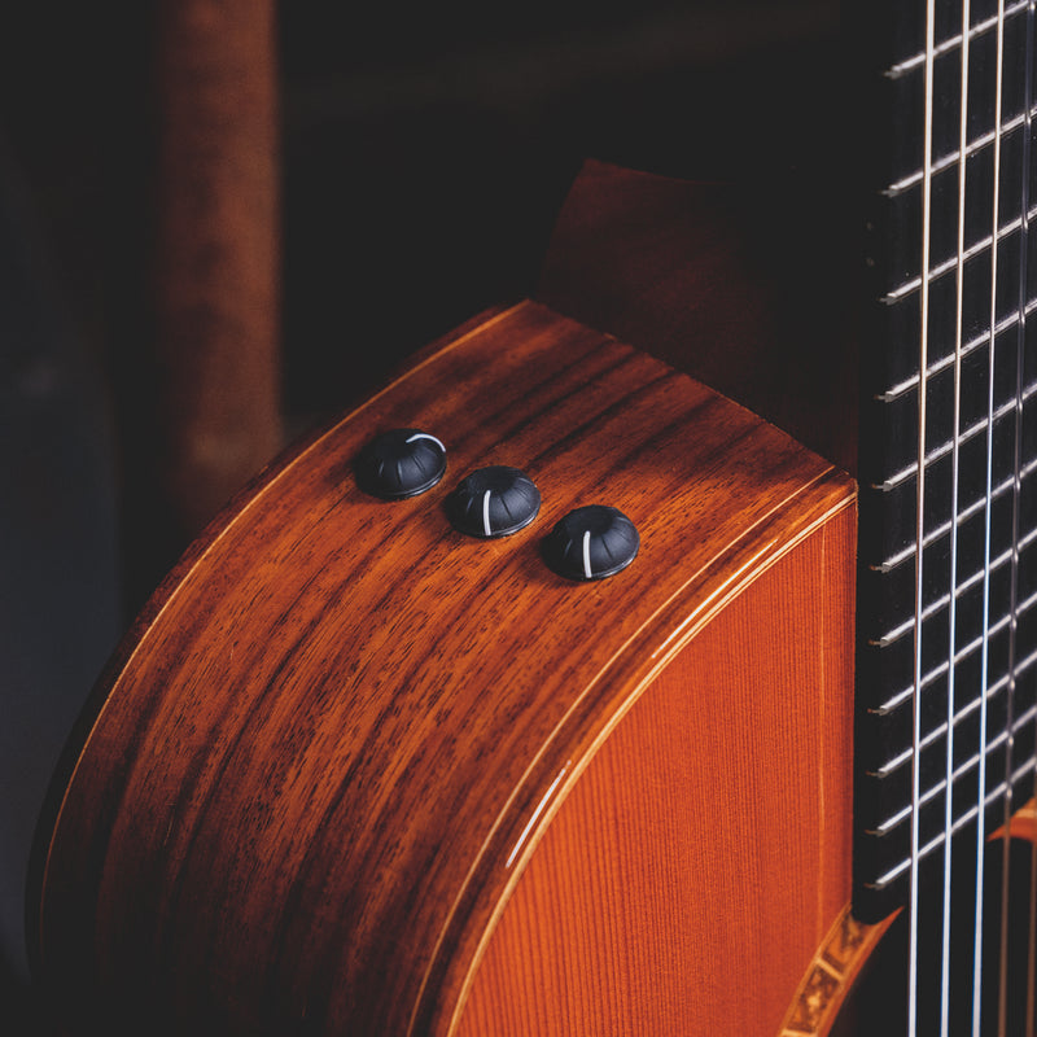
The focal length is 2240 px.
Tell me the width of the black knob at pixel (591, 543) in the real world. Give it in cm.
1.8 centimeters
Compute the depth of the black knob at pixel (591, 543) in camera coordinates. Give it in cm.
42.0 centimeters
